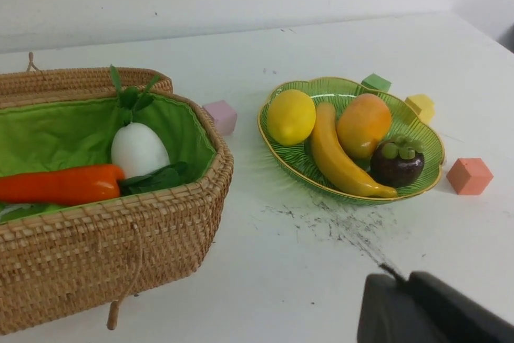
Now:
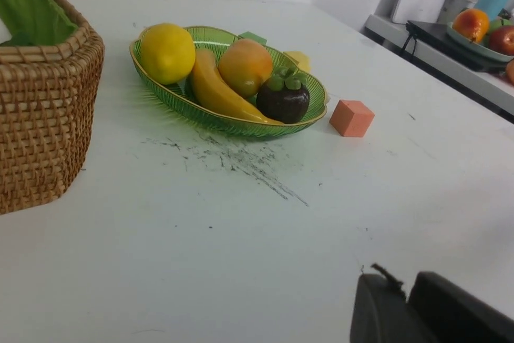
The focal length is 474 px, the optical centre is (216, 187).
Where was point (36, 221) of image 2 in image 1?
[177, 296]
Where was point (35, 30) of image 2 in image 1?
[181, 138]
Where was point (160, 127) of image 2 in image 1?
[277, 193]
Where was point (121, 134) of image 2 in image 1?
[244, 203]
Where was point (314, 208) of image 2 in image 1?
hidden
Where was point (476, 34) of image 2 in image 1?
out of view
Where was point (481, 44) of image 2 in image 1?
out of view
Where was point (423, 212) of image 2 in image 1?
out of view
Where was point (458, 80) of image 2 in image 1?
out of view
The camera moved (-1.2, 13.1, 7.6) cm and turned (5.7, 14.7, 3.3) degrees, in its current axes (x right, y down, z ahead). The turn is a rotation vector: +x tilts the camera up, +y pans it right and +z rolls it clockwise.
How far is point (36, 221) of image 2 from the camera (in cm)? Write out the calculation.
In image 1: (177, 296)
Lens distortion: small
Corrected for the turn = (177, 296) rotated by (-5.7, -14.7, -3.3) degrees = (54, 361)
Disparity in y = 361 - 221 = 140 px
Pixels from centre = 361 - 187 = 174 px
Depth = (focal length × move down - pixels from centre × move ahead) / disparity = (474 × 13.1 - 174 × 7.6) / 140 = (6209.4 - 1322.4) / 140 = 4887 / 140 = 34.9 cm
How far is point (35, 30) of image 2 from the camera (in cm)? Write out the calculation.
In image 1: (181, 138)
Lens distortion: small
Corrected for the turn = (181, 138) rotated by (-5.7, -14.7, -3.3) degrees = (52, 190)
Disparity in y = 190 - 30 = 160 px
Pixels from centre = 190 - 187 = 3 px
Depth = (focal length × move down - pixels from centre × move ahead) / disparity = (474 × 13.1 - 3 × 7.6) / 160 = (6209.4 - 22.8) / 160 = 6186.6 / 160 = 38.7 cm
